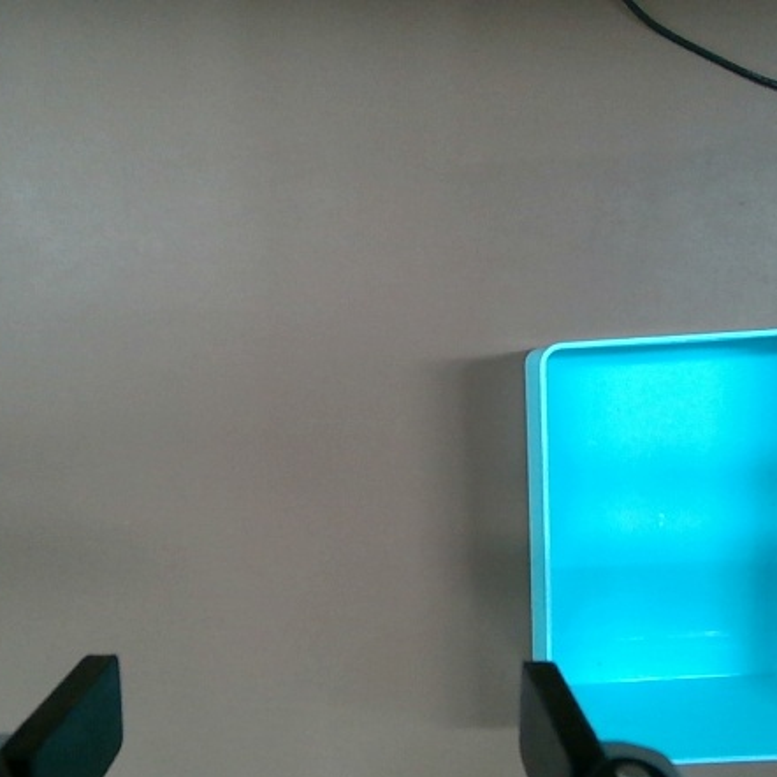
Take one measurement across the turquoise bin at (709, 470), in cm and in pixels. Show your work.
Real size ≈ 32.3 cm
Edge pixels: (712, 335), (723, 760)
Apparent size = √((723 − 712)² + (760 − 335)²) = 425 px
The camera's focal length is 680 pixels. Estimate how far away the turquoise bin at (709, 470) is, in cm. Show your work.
Distance = focal length × real size / apparent size = 680 × 32.3 / 425 = 51.7 cm
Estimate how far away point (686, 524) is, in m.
0.572
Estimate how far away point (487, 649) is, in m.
0.594
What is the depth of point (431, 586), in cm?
58.6
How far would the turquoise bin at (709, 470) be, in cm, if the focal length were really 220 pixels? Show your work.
Distance = focal length × real size / apparent size = 220 × 32.3 / 425 = 16.7 cm
